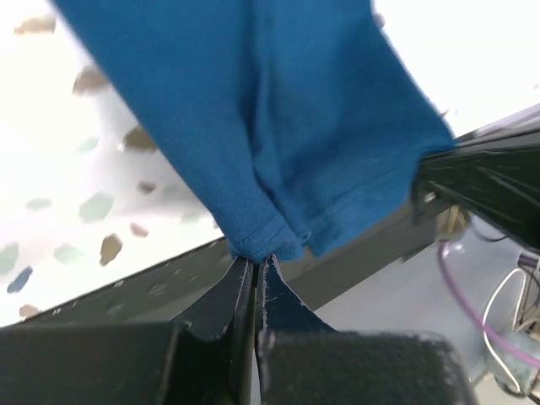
- Is distance camera to pixel x=120, y=35 smaller than 7.6 centimeters?
- no
- Give me the depth of pixel x=511, y=249. In centimeters, please.
- approx. 58.2 centimeters
- Report the depth difference of pixel x=353, y=264 with respect to pixel x=105, y=15. In centimeters, please.
- approx. 17.0 centimeters
